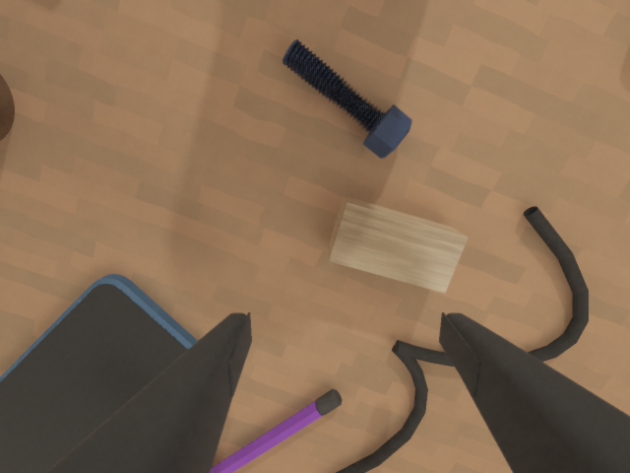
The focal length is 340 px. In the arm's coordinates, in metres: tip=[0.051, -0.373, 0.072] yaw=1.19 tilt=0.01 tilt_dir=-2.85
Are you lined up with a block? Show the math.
Block: pixel (395, 244)
Going straight down, the gripper lands at: (339, 288)
Offset right in the image ≈ 0.019 m
Offset up in the image ≈ 0.025 m
Image right, in the arm's axes = (cos(yaw), sin(yaw)) = (cos(1.19), sin(1.19)) = (0.372, 0.928)
Image up, in the arm's axes = (-sin(yaw), cos(yaw)) = (-0.928, 0.372)
Move = offset right × image right + offset up × image up = 0.019 × (0.372, 0.928) + 0.025 × (-0.928, 0.372) = (-0.016, 0.027) m
Goal = tip + move = (0.051, -0.373) + (-0.016, 0.027) = (0.035, -0.346) m
Distance to move = √((-0.016)² + 0.027²) = 0.031 m
Lined up (within 0.02 m)? 0.031 ≥ 0.02, so no
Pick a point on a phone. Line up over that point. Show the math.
Phone: pixel (84, 371)
Going straight down, the gripper lands at: (339, 288)
Offset right in the image ≈ -0.118 m
Offset up in the image ≈ -0.039 m
Image right, in the arm's axes = (cos(yaw), sin(yaw)) = (cos(1.19), sin(1.19)) = (0.372, 0.928)
Image up, in the arm's axes = (-sin(yaw), cos(yaw)) = (-0.928, 0.372)
Move = offset right × image right + offset up × image up = -0.118 × (0.372, 0.928) + (-0.039) × (-0.928, 0.372) = (-0.008, -0.124) m
Goal = tip + move = (0.051, -0.373) + (-0.008, -0.124) = (0.043, -0.497) m
Distance to move = √((-0.008)² + (-0.124)²) = 0.124 m
Lined up before the move (within 0.02 m)? 0.124 ≥ 0.02, so no
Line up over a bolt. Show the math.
Bolt: pixel (331, 86)
Going straight down, the gripper lands at: (339, 288)
Offset right in the image ≈ -0.005 m
Offset up in the image ≈ 0.082 m
Image right, in the arm's axes = (cos(yaw), sin(yaw)) = (cos(1.19), sin(1.19)) = (0.372, 0.928)
Image up, in the arm's axes = (-sin(yaw), cos(yaw)) = (-0.928, 0.372)
Move = offset right × image right + offset up × image up = -0.005 × (0.372, 0.928) + 0.082 × (-0.928, 0.372) = (-0.078, 0.026) m
Goal = tip + move = (0.051, -0.373) + (-0.078, 0.026) = (-0.027, -0.347) m
Distance to move = √((-0.078)² + 0.026²) = 0.082 m
Lined up before the move (within 0.02 m)? 0.082 ≥ 0.02, so no
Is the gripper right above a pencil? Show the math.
Pencil: pixel (280, 433)
Going straight down, the gripper lands at: (339, 288)
Offset right in the image ≈ -0.029 m
Offset up in the image ≈ -0.073 m
Image right, in the arm's axes = (cos(yaw), sin(yaw)) = (cos(1.19), sin(1.19)) = (0.372, 0.928)
Image up, in the arm's axes = (-sin(yaw), cos(yaw)) = (-0.928, 0.372)
Move = offset right × image right + offset up × image up = -0.029 × (0.372, 0.928) + (-0.073) × (-0.928, 0.372) = (0.057, -0.054) m
Goal = tip + move = (0.051, -0.373) + (0.057, -0.054) = (0.108, -0.427) m
Distance to move = √(0.057² + (-0.054)²) = 0.079 m
Lined up (within 0.02 m)? 0.079 ≥ 0.02, so no
